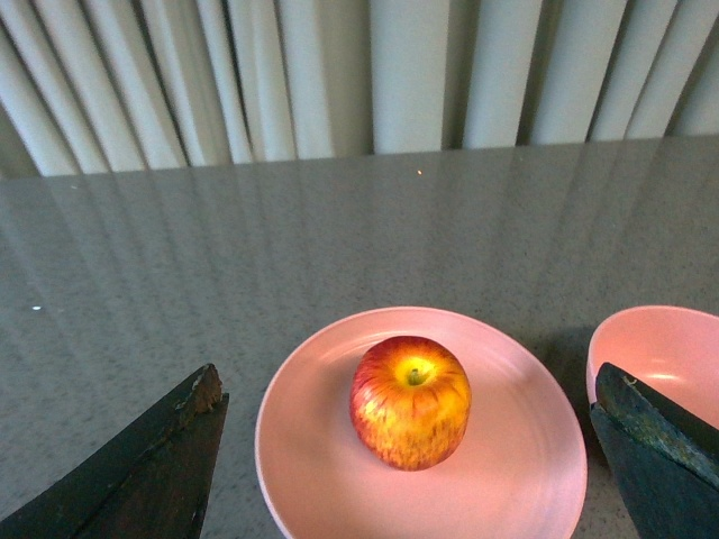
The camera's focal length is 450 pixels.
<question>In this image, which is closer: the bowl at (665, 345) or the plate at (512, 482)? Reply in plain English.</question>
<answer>Looking at the bowl at (665, 345) and the plate at (512, 482), the camera sits closer to the plate.</answer>
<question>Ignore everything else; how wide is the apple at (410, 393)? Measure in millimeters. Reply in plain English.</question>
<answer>Edge to edge, the apple at (410, 393) spans 65 mm.</answer>
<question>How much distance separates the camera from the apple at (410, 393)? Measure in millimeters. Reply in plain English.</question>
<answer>The distance between the lens and the apple at (410, 393) is 239 mm.</answer>
